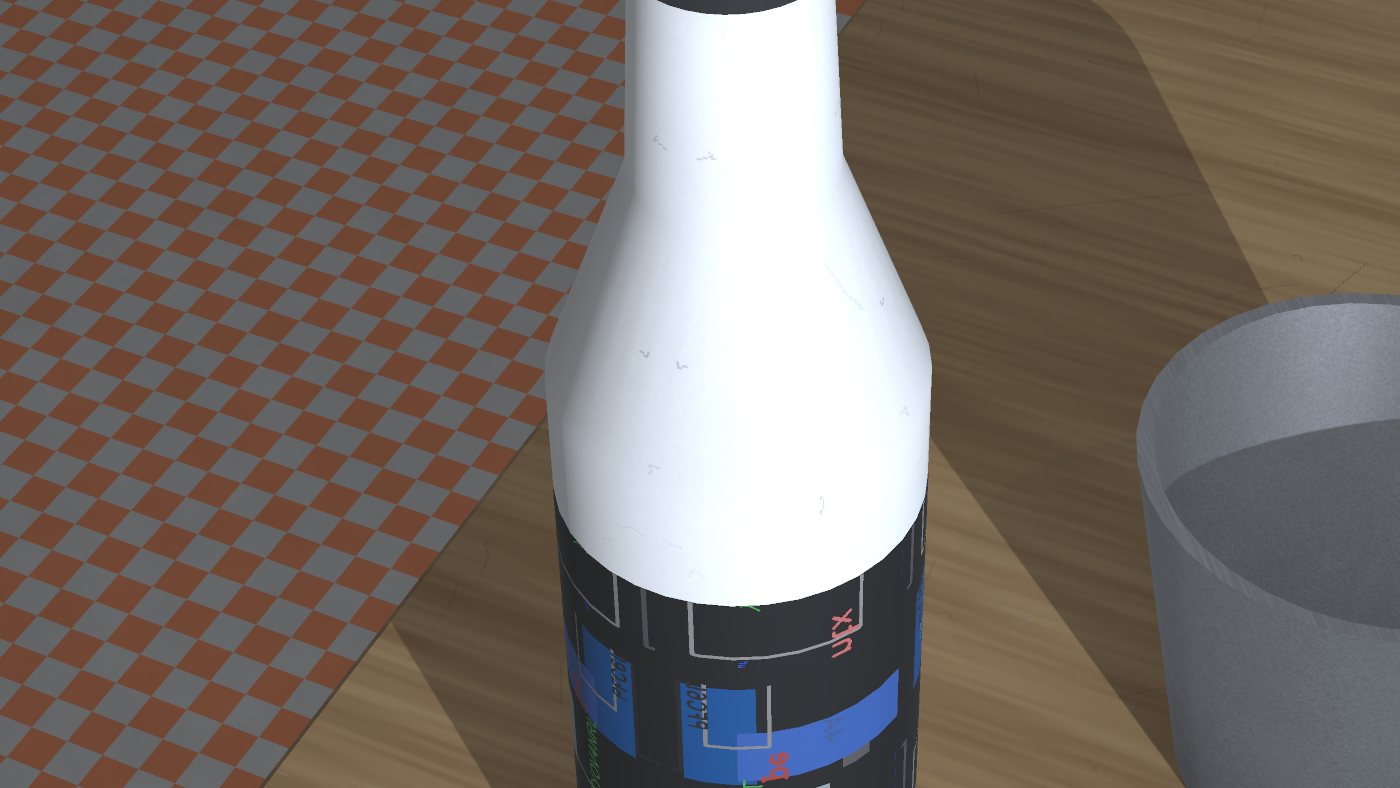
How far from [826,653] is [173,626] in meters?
1.441

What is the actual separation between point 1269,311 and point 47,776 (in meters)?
1.336

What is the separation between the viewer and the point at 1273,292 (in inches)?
26.51

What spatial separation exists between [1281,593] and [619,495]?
195 millimetres

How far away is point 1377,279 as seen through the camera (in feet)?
2.217

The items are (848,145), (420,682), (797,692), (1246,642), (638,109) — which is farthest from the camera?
(848,145)

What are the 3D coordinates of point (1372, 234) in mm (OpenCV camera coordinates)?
(158, -37, 688)

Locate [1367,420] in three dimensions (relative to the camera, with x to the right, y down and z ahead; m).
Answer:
(0.128, 0.005, 0.563)

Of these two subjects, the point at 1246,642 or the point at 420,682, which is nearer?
the point at 1246,642

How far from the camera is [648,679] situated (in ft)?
1.523

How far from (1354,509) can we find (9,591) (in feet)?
4.682

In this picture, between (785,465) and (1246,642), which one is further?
(1246,642)

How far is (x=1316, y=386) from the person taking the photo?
558 millimetres

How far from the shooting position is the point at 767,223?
1.361 ft

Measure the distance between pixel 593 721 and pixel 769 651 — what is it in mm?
45

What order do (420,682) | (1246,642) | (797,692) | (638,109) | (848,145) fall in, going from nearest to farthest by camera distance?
(638,109)
(797,692)
(1246,642)
(420,682)
(848,145)

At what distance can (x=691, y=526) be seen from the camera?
43.6 centimetres

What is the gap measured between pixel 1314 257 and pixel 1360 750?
0.640ft

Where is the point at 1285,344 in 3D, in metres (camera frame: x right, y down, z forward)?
(0.110, -0.009, 0.552)

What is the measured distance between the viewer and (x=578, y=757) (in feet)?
1.650

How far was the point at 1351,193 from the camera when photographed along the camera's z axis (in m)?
0.699

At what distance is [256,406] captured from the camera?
6.566ft

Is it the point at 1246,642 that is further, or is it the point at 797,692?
the point at 1246,642
